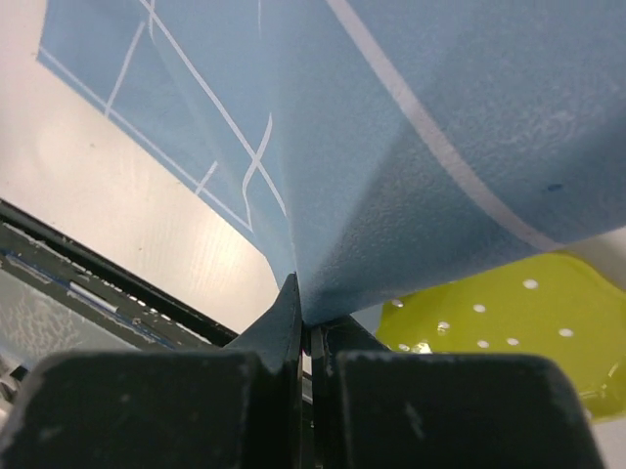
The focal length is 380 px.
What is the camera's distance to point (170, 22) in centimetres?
22.6

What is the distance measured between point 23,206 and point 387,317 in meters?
0.411

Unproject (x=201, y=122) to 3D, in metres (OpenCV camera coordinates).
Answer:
(-0.077, -0.078, 0.263)

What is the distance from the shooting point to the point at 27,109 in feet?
1.058

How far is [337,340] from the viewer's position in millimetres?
84

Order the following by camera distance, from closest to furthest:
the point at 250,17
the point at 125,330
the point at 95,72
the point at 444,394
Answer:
the point at 444,394, the point at 250,17, the point at 95,72, the point at 125,330

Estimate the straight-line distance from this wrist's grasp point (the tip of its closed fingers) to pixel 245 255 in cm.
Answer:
19.1

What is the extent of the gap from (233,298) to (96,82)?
21.7cm

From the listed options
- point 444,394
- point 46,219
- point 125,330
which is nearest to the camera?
point 444,394

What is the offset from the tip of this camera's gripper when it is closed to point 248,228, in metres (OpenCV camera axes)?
(-0.050, -0.023, 0.159)

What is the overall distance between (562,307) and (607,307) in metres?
0.023

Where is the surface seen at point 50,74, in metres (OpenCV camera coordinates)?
(-0.201, -0.123, 0.289)

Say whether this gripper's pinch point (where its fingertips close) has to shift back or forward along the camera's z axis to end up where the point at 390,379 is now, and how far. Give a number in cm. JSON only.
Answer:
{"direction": "back", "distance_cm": 11.7}

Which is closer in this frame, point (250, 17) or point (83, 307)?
point (250, 17)

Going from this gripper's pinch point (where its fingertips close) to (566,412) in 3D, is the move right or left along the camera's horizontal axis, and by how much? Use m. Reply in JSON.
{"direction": "right", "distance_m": 0.023}

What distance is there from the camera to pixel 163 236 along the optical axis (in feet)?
1.182

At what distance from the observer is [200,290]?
392mm

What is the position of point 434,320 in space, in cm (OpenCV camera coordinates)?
(9.1, 6.3, 28.3)

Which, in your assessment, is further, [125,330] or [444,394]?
[125,330]

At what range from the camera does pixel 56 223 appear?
0.417 metres

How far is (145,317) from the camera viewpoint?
1.541 ft

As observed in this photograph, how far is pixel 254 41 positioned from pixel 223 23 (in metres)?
0.022

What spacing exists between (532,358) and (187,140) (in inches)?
11.02

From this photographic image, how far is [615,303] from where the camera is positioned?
21.4 cm

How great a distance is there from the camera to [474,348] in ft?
0.935

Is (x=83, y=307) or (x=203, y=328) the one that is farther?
(x=83, y=307)

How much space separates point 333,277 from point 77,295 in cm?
50.2
